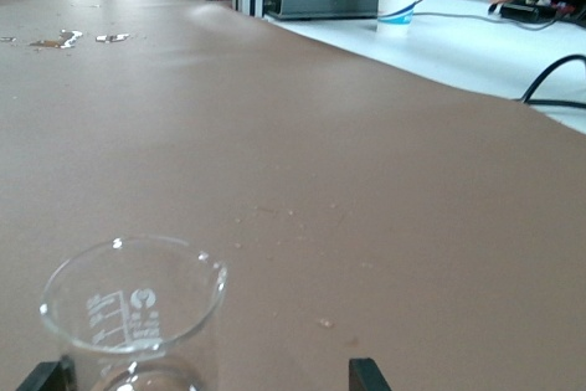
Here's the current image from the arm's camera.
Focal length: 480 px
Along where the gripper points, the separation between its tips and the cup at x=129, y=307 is 0.020 m.
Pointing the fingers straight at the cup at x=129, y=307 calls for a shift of 0.031 m to the left and 0.014 m up.
